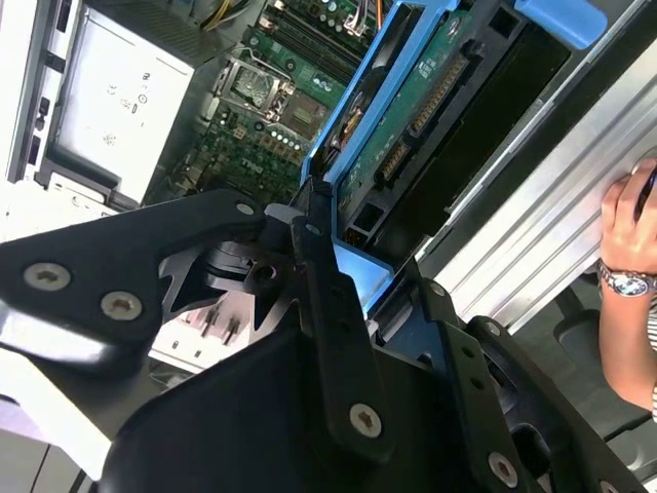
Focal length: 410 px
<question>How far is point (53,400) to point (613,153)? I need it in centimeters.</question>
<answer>59.1 cm</answer>
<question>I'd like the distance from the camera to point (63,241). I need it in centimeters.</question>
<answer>7.3 cm</answer>
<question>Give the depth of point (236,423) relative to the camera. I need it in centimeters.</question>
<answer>6.2 cm</answer>
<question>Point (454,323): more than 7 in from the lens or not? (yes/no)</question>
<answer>No</answer>
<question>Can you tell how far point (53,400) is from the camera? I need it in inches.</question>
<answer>2.4 in</answer>
